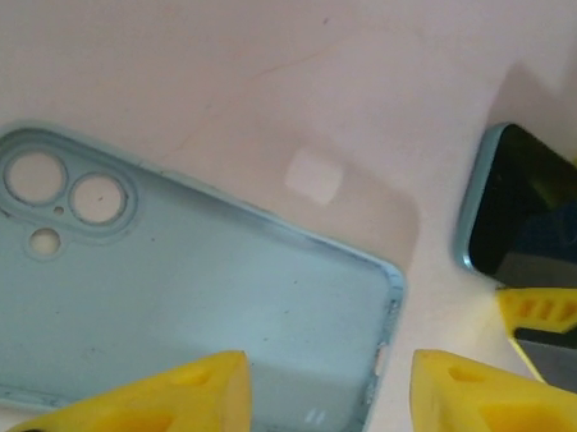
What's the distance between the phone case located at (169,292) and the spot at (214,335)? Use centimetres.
2.1 centimetres.
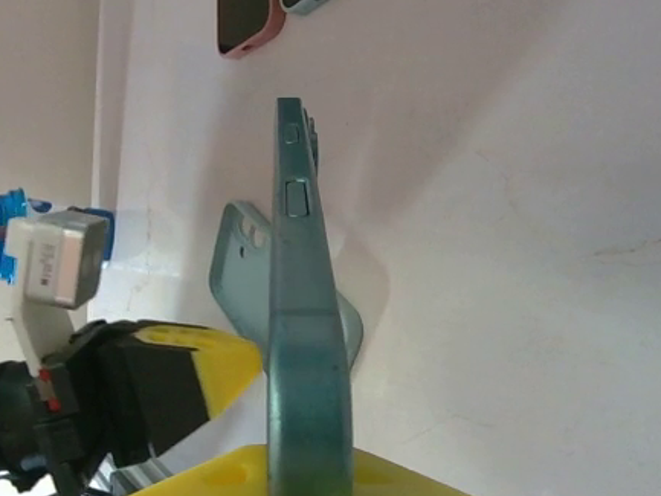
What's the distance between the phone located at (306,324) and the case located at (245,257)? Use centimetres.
33.5 centimetres.
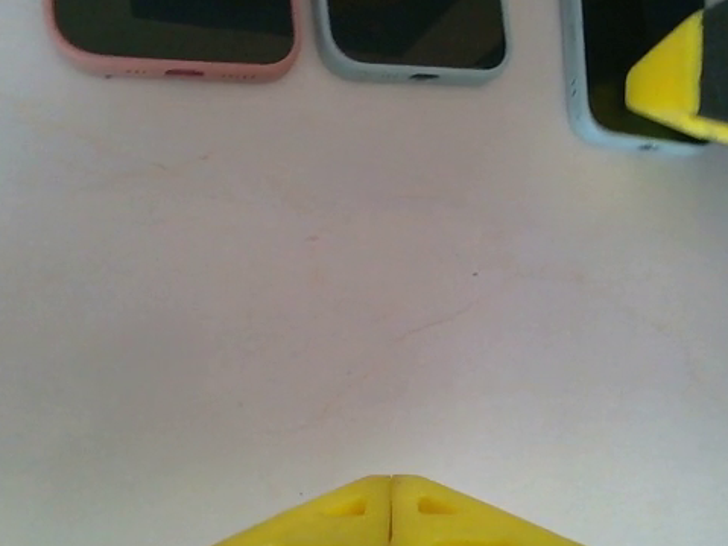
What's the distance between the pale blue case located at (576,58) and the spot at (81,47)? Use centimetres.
18.1 centimetres.
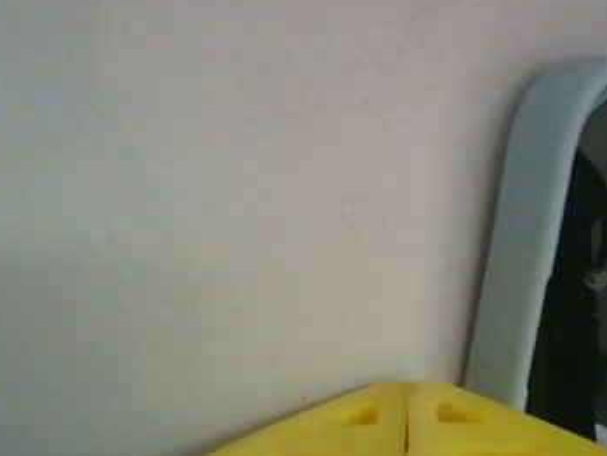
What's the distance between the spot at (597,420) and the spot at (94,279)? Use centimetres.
6.8 centimetres.
